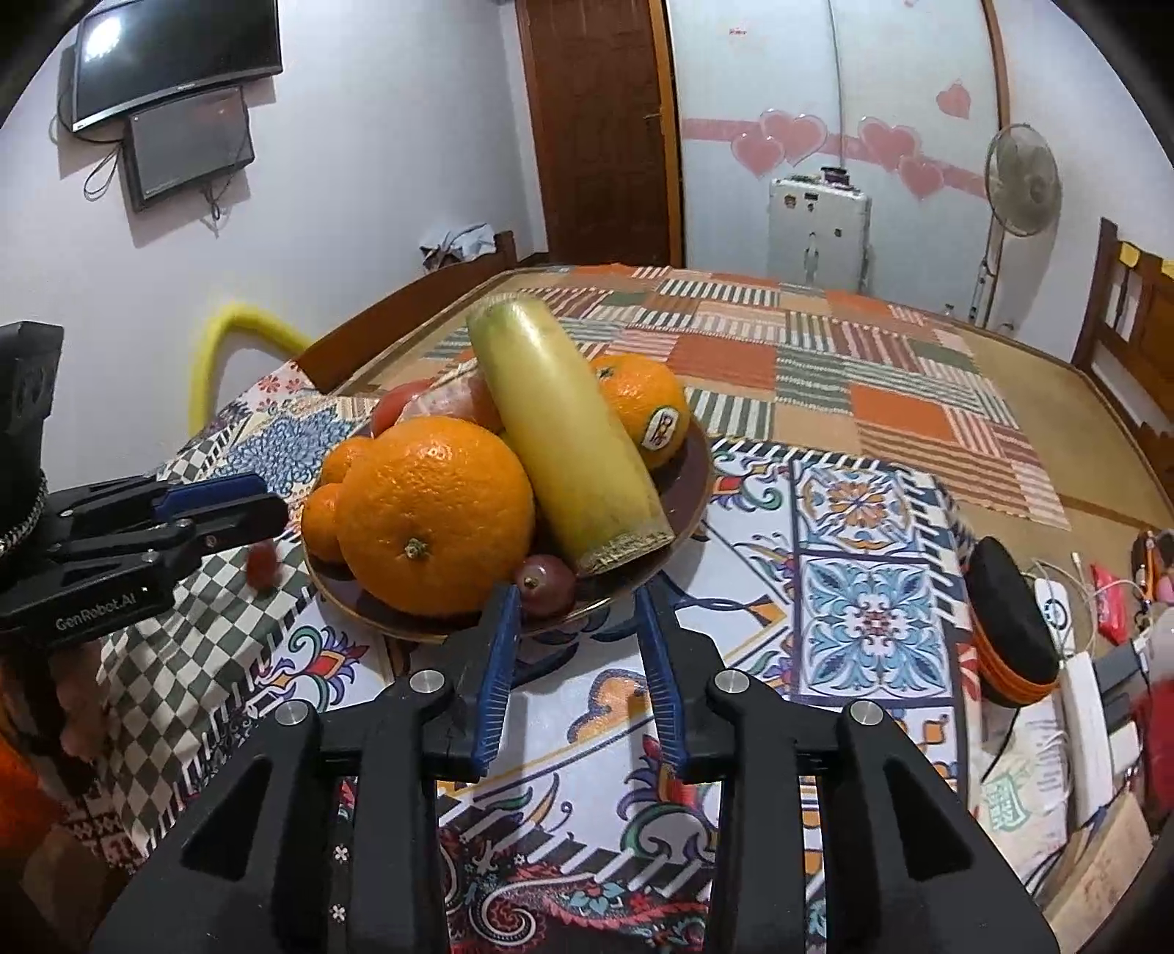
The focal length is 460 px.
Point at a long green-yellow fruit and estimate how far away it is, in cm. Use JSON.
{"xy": [565, 434], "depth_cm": 14.2}
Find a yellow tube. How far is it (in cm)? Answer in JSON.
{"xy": [234, 319], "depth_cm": 97.8}
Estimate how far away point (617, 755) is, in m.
0.124
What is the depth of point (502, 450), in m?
0.137
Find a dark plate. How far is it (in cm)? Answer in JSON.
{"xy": [690, 500], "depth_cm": 17.3}
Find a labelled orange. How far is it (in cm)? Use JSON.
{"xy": [646, 412], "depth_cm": 17.5}
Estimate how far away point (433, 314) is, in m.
1.006
